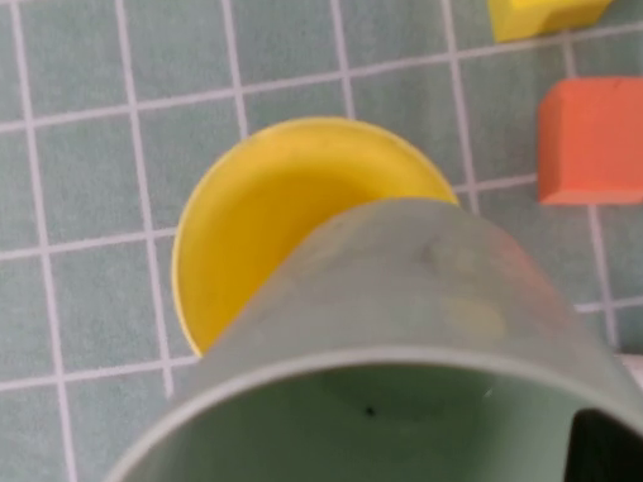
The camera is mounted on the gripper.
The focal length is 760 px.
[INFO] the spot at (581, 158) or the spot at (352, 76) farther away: The spot at (352, 76)
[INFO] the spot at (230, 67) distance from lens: 11.5 inches
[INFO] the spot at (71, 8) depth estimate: 11.7 inches
